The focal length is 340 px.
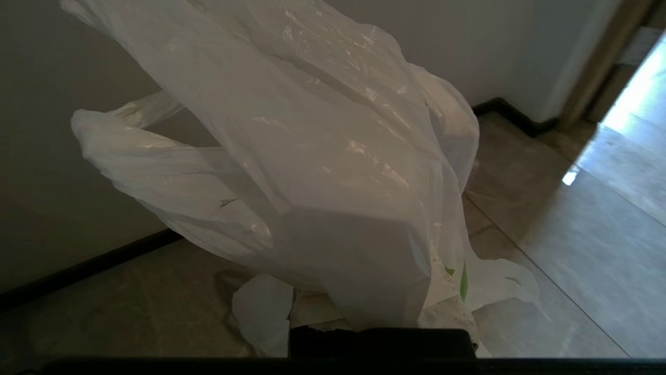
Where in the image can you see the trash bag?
(323, 157)

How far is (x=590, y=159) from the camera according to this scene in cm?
101.3

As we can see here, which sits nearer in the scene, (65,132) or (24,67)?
(24,67)

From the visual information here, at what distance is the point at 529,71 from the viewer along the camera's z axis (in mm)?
1132

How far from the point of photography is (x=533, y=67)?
3.667ft

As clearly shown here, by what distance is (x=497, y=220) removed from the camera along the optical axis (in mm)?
879

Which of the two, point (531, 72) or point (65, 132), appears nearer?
point (65, 132)

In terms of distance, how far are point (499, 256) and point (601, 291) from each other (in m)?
0.219

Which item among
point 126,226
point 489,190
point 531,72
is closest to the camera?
point 126,226

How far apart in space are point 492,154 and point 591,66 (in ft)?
1.351

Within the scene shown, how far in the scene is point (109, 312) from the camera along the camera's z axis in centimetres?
75.8

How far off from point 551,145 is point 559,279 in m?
0.494

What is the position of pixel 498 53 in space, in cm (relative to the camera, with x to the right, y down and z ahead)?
(52.7, -43.5, 107.9)

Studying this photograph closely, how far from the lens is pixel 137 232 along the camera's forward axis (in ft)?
2.710

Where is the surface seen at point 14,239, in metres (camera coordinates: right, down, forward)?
(-0.665, 0.106, 0.687)

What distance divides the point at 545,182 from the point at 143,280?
1107mm

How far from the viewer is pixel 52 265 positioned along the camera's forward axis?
0.776 m

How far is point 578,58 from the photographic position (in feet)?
3.400
